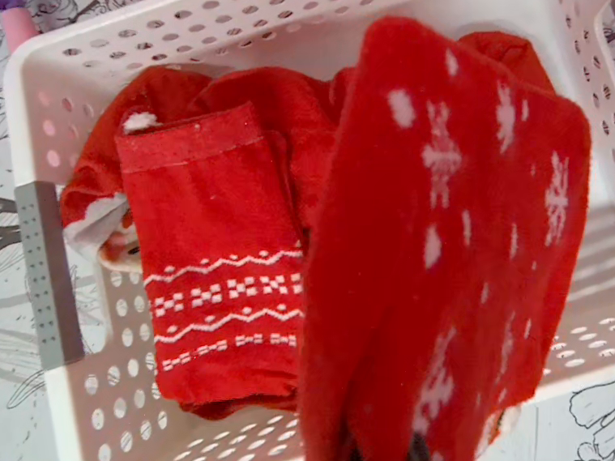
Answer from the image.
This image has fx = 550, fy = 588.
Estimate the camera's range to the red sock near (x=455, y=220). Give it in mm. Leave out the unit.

89

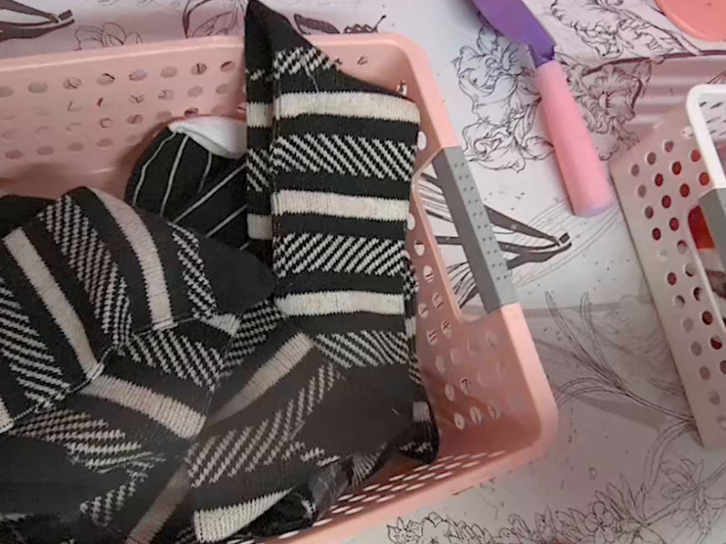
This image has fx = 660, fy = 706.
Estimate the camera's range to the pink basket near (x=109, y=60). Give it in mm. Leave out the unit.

283

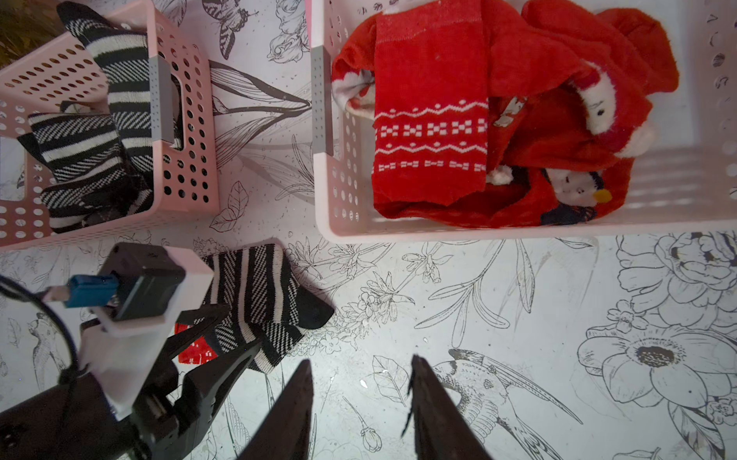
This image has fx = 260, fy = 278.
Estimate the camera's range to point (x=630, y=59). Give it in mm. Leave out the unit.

179

